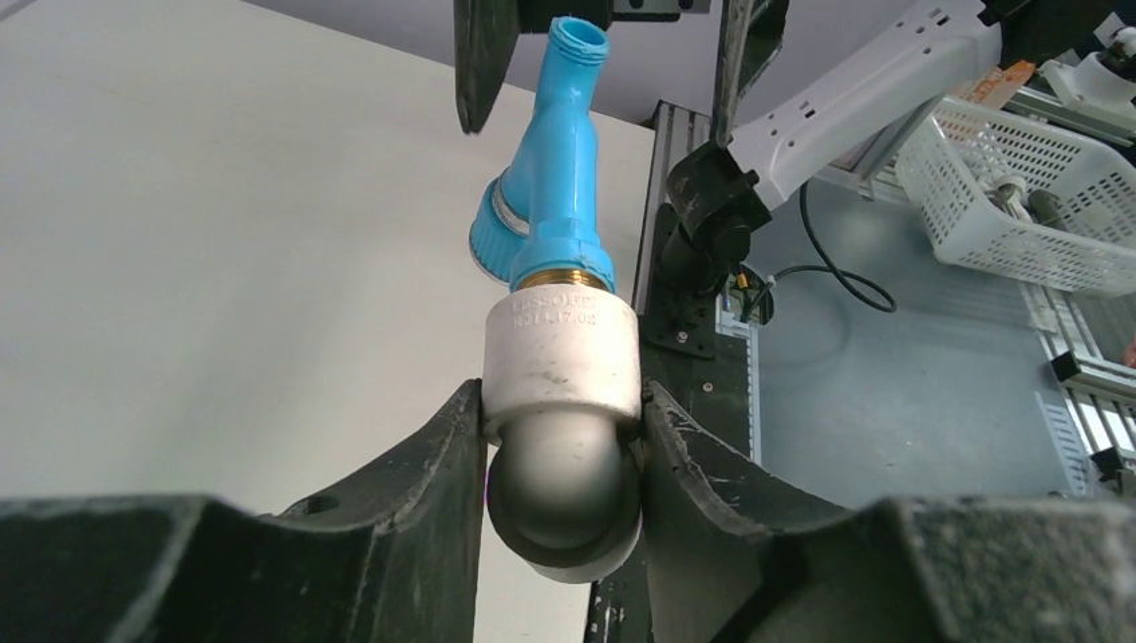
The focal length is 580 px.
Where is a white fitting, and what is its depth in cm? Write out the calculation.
Position in the image: (561, 327)
Edges: (484, 366), (638, 357)
Size in pixels = √((638 - 484)² + (366 - 357)²) = 154 px
Actual size ≈ 3.5 cm
Distance from the camera = focal length · actual size / size in pixels = 580 · 3.5 / 154 = 13.2 cm
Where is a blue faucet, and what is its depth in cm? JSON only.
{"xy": [533, 235], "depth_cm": 15.4}
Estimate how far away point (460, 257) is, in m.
0.560
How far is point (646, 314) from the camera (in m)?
0.560
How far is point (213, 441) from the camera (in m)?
0.409
